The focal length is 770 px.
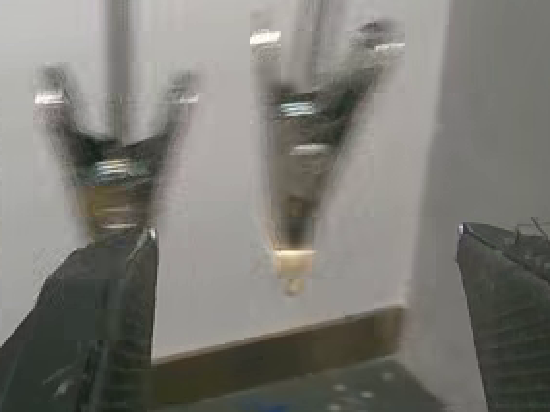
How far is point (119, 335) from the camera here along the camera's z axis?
75 millimetres

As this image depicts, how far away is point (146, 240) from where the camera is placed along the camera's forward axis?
0.09 meters

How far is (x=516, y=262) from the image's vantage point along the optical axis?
8.6cm

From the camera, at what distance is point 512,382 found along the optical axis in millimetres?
87

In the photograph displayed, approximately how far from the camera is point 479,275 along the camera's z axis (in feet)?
0.32

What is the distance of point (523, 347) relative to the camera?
8.3 centimetres

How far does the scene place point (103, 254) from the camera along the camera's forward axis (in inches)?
3.41
